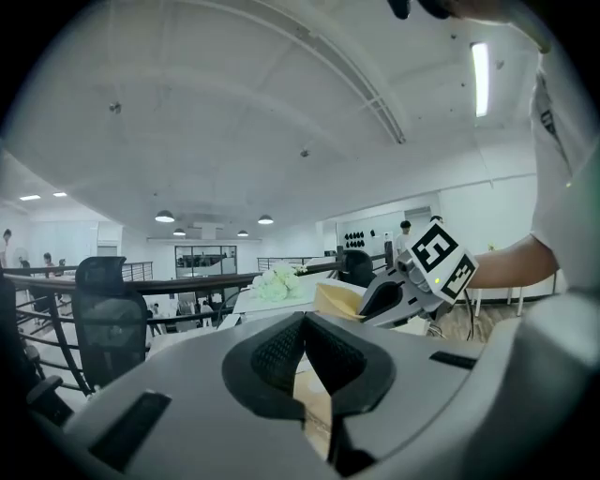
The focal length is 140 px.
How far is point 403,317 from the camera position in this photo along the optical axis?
16.5cm

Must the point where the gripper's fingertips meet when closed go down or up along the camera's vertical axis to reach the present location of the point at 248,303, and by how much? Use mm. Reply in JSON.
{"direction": "down", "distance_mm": 135}

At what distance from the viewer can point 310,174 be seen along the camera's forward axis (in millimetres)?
4329

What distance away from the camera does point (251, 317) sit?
0.325 metres

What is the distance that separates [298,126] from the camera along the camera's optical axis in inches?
95.46

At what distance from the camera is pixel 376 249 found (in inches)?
197.03

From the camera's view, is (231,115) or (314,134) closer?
(231,115)

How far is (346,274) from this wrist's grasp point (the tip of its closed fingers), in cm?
107.5

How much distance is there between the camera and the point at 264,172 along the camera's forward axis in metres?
3.969

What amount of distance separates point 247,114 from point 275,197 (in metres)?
3.588

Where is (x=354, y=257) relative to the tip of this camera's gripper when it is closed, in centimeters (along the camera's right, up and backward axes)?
(39.3, -7.4, -92.4)

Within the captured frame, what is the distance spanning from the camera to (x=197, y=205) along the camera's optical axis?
200.61 inches

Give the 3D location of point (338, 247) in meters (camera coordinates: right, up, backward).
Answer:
(1.067, -0.186, -4.012)

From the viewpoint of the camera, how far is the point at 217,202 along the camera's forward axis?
17.336ft

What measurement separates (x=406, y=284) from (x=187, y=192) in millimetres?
6061

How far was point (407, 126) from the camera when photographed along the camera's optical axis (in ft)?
6.301

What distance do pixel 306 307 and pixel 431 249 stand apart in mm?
322

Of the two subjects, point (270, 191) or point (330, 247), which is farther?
point (330, 247)

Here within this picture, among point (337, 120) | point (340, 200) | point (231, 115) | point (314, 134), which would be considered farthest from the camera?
point (340, 200)

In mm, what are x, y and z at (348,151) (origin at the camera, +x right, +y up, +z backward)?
(1182, 2287, -3176)

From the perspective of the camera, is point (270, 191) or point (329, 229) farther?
point (329, 229)

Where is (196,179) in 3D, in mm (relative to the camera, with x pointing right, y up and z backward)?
(-3294, 1912, -3616)

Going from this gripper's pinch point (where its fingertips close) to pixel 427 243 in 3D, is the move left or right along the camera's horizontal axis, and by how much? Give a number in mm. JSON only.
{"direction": "right", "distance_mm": 167}

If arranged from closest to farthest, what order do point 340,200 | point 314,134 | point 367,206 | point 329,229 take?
point 314,134
point 367,206
point 340,200
point 329,229

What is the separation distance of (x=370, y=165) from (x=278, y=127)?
2.372 meters

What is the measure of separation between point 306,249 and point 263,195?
107.63 inches

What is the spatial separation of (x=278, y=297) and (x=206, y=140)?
3.729m
